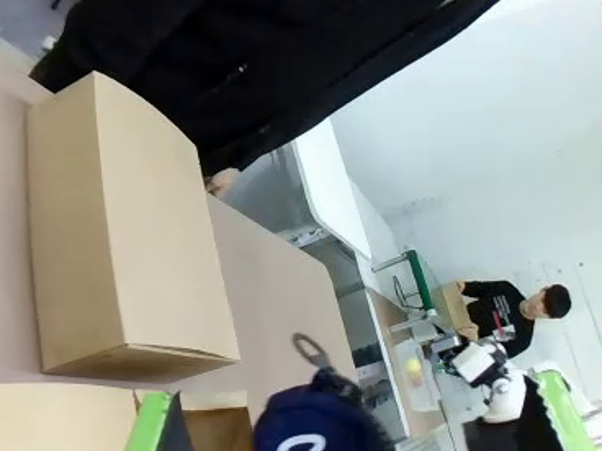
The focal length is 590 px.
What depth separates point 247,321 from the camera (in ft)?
2.729

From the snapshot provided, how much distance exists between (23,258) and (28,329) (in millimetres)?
59

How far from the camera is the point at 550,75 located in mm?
3044

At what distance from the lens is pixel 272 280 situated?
981 mm

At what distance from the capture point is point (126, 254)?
17.11 inches

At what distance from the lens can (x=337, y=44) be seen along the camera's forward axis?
2.291 feet

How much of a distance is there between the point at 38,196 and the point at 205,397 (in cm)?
22.0

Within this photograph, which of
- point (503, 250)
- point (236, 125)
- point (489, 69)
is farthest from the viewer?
point (503, 250)

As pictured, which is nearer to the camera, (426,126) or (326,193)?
(326,193)

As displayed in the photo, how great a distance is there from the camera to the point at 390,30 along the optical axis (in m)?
0.691

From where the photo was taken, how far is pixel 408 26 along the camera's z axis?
0.697m

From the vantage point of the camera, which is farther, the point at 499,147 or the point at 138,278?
the point at 499,147

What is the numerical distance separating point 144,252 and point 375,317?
5.832ft

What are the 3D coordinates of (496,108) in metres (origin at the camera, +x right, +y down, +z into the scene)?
(1.105, -0.671, 3.213)

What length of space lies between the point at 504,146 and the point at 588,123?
0.578 m

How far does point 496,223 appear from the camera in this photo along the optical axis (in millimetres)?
3733

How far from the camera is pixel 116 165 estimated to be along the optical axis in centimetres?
46.5

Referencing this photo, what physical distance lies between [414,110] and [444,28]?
2.483 m

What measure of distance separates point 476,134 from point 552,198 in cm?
73.6

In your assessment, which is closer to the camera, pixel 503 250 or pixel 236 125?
pixel 236 125

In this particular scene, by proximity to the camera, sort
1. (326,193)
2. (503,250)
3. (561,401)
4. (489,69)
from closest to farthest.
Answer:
(561,401) → (326,193) → (489,69) → (503,250)

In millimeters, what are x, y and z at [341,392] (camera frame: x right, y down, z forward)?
(31, 130, 449)

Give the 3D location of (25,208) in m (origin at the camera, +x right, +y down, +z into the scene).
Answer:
(-0.236, -0.016, 0.473)
